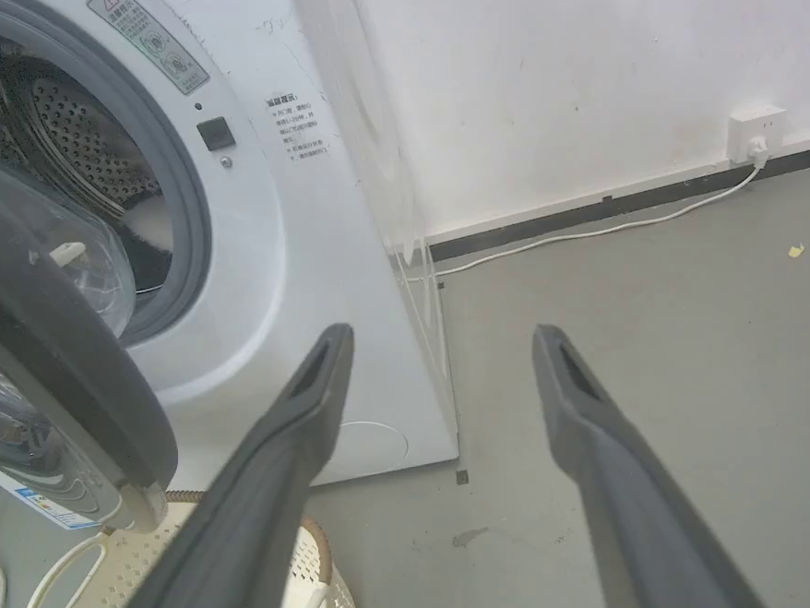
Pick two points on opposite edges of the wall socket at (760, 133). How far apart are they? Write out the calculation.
True size ≈ 10.6 cm
Endpoints: (729, 131), (783, 135)
Size in the image = √((783 - 729)² + (135 - 131)²) = 54 px
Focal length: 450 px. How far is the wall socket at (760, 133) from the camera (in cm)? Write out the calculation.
Distance = focal length × true size / size in the image = 450 × 10.6 / 54 = 88.3 cm
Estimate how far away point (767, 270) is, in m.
0.744
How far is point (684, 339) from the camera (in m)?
0.686
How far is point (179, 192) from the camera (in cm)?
37.5
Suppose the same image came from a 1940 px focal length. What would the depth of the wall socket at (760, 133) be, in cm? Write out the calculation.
Distance = focal length × true size / size in the image = 1940 × 10.6 / 54 = 380.8 cm
